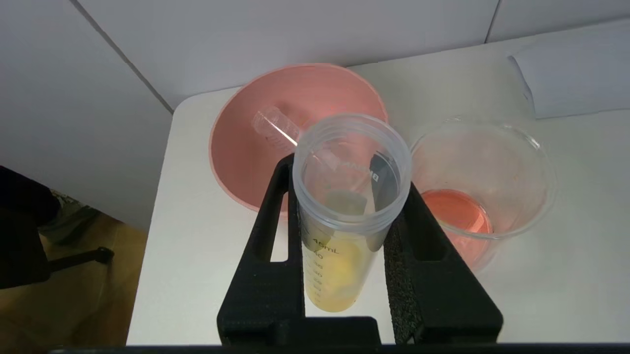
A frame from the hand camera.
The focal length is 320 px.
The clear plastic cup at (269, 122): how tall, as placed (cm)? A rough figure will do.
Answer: Approximately 6 cm.
